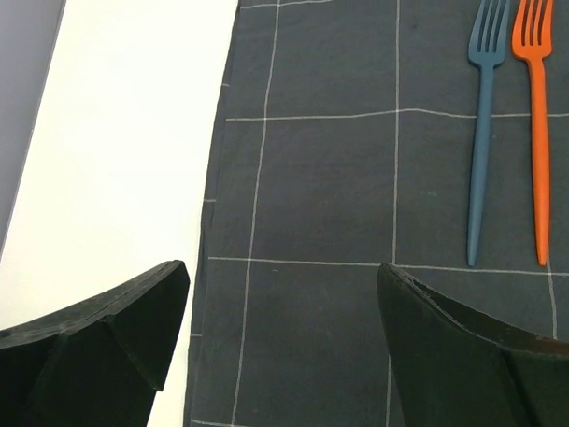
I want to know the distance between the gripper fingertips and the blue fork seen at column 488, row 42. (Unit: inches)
8.4 inches
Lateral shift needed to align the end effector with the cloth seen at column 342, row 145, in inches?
right: 1.4 inches
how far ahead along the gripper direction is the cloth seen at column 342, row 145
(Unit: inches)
4.4 inches
